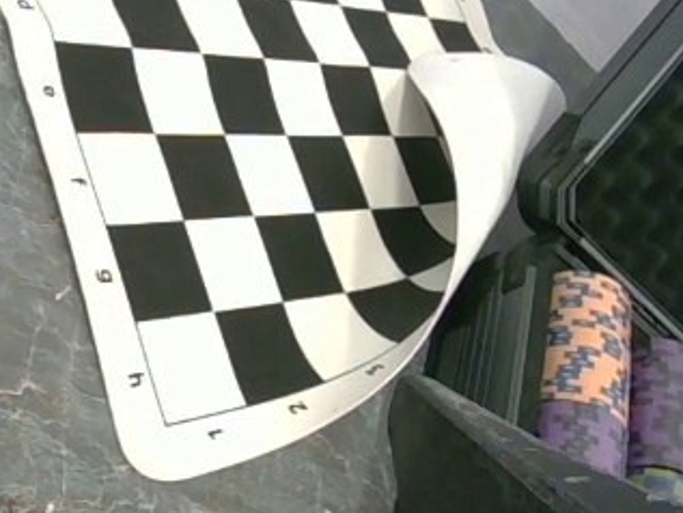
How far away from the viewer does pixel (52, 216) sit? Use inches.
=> 12
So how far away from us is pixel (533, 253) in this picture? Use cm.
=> 42
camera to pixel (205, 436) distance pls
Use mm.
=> 320
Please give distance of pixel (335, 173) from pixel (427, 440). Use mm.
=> 301
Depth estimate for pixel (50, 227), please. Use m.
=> 0.31
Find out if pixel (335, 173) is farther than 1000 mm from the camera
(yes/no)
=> No
